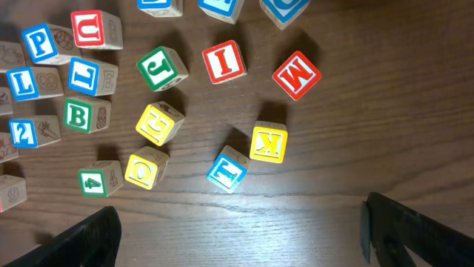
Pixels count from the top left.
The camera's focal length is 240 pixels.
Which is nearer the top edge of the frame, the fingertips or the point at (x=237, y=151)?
the point at (x=237, y=151)

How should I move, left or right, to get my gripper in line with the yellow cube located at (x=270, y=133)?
right

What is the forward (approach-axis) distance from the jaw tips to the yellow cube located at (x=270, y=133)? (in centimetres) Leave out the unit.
12.0

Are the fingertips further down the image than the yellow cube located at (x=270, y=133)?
yes

